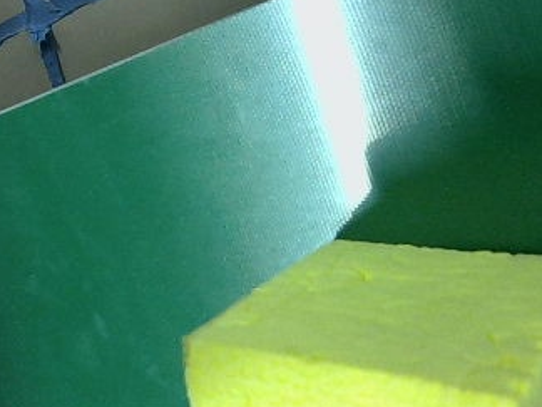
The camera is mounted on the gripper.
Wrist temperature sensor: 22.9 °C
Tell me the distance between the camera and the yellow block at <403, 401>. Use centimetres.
Around 12.0 cm
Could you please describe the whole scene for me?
A bright yellow block with a slightly rough, foam-like look sits at the lower right, partly cut off by the edge of the photo. It rests on a green surface with a bright streak of reflected light and a dark shadow behind the block. In the top left corner, beyond the edge of the green surface, there is a pale brownish-grey area with crossing dark blue strips.
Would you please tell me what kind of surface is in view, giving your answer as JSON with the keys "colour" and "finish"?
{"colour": "green", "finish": "shiny, with a fine texture"}
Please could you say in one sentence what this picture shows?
The picture shows a close view of a yellow, foam-like block on a shiny green surface.
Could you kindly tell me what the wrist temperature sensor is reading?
The wrist temperature sensor reads 22.9 °C.
